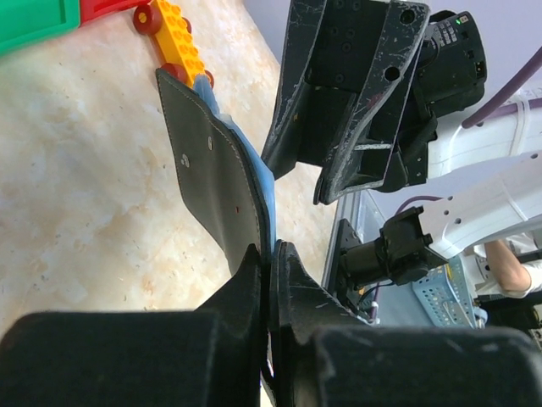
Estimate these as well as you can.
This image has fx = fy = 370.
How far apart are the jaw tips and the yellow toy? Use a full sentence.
The yellow toy is located 31.5 centimeters from the end effector's fingertips.

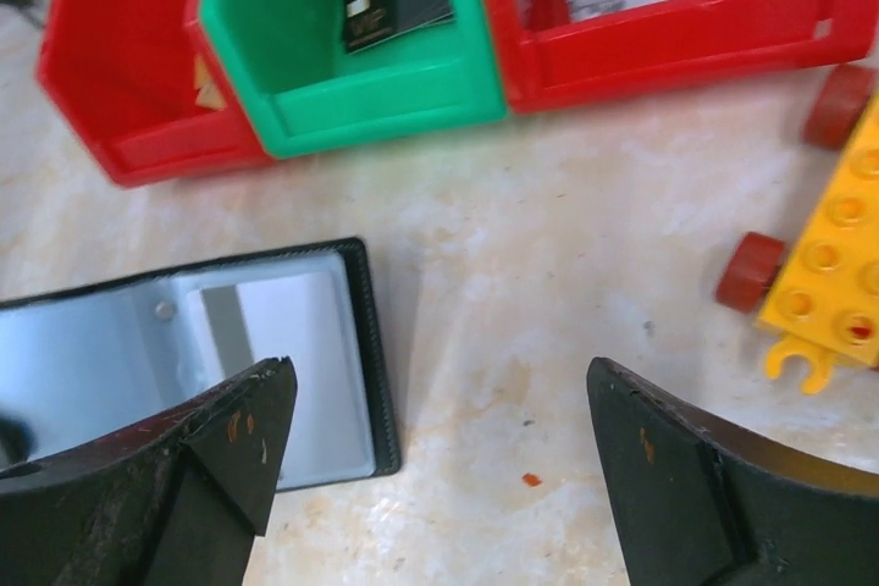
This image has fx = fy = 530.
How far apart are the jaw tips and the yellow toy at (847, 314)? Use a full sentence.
The yellow toy at (847, 314) is located 12.0 centimeters from the end effector's fingertips.

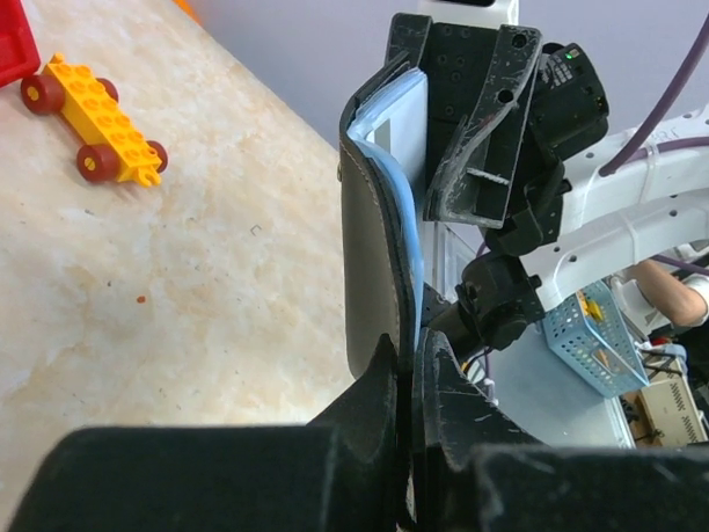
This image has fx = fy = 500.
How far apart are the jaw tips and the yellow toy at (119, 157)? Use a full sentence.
The yellow toy at (119, 157) is located 32.7 centimeters from the end effector's fingertips.

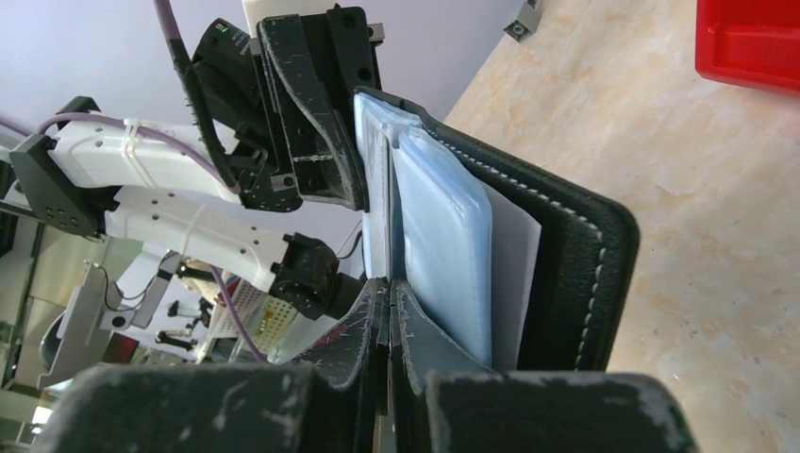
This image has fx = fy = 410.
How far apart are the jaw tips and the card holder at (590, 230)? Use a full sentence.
The card holder at (590, 230) is located 7.9 centimeters from the end effector's fingertips.

